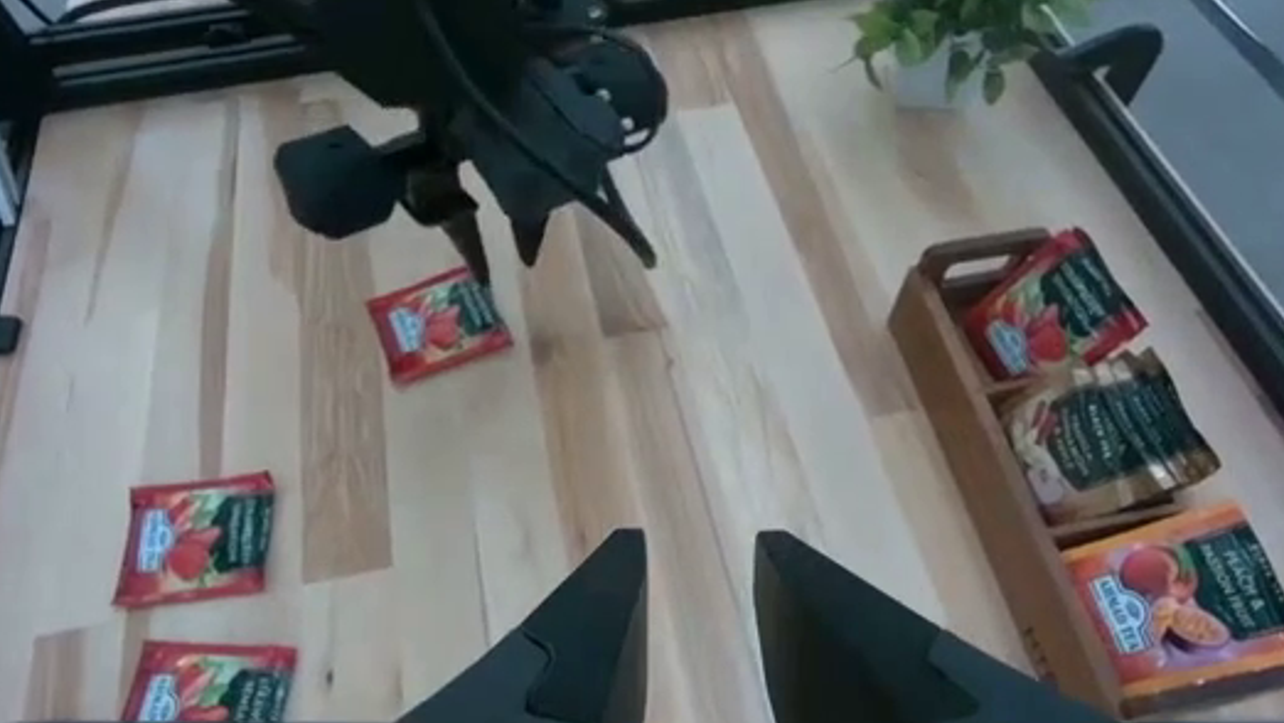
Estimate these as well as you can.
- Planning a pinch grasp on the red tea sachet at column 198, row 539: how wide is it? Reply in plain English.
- My estimate is 74 millimeters.
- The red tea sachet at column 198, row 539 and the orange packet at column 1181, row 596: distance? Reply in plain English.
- I'd say 458 millimeters.
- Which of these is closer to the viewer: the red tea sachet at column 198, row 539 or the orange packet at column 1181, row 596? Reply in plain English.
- The nearer one is the orange packet.
